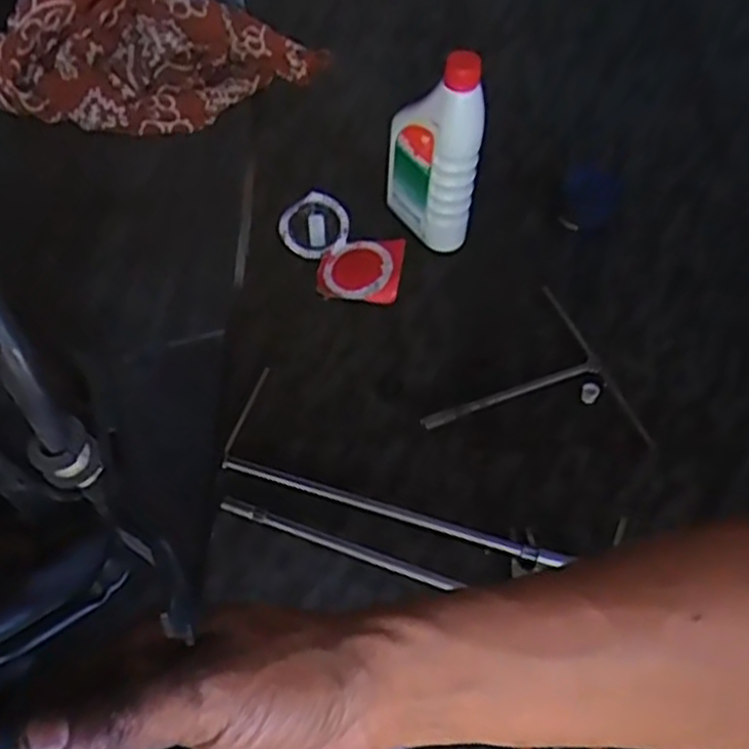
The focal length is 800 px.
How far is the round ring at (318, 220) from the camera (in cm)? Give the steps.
Edges: (286, 247), (342, 205)
Physical size ≈ 7.0 cm
Size in pixels = √((342 − 286)² + (247 − 205)²) = 70 px
Distance = focal length × physical size ÷ size in pixels = 800 × 7.0 ÷ 70 = 80.0 cm
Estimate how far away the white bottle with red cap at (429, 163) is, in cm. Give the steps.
Edges: (461, 49), (427, 247)
Physical size ≈ 18.5 cm
Size in pixels = √((461 − 427)² + (247 − 49)²) = 201 px
Distance = focal length × physical size ÷ size in pixels = 800 × 18.5 ÷ 201 = 73.6 cm
